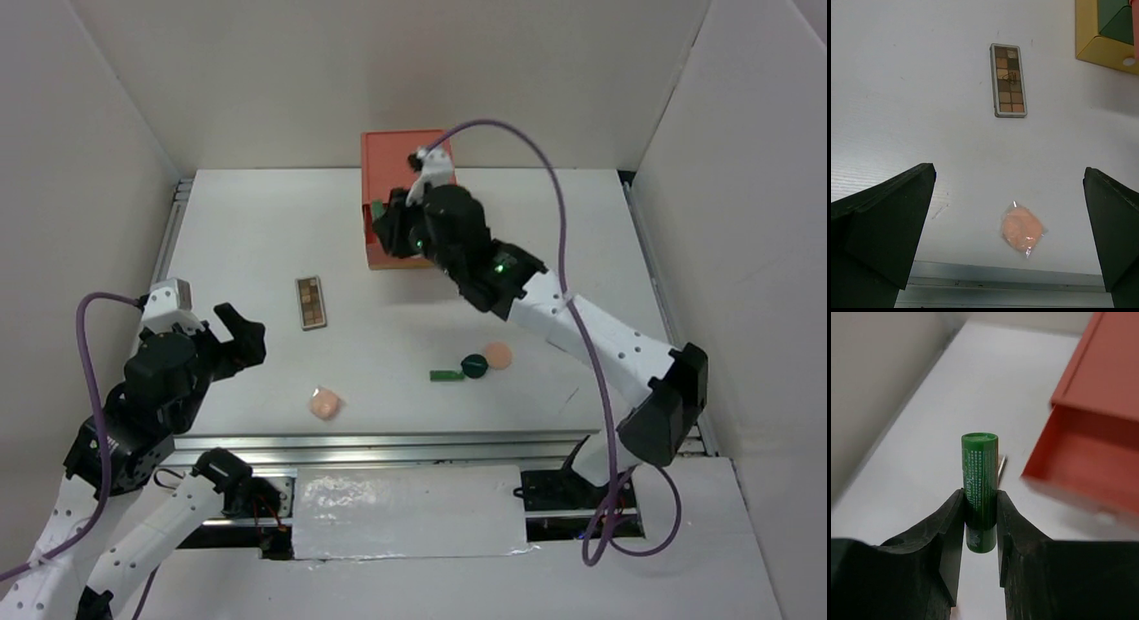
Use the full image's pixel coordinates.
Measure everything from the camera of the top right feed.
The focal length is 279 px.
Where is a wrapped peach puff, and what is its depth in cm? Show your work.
Location: (1023, 228)
Endpoints: (1003, 217), (1039, 240)
Apparent size = √((1039 - 1003)² + (240 - 217)²) = 43 px
True size ≈ 6.3 cm
Distance from the camera = focal length · true size / apparent size = 279 · 6.3 / 43 = 40.9 cm
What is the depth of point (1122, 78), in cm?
55.3
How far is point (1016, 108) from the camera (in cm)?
45.1
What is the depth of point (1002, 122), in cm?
44.3
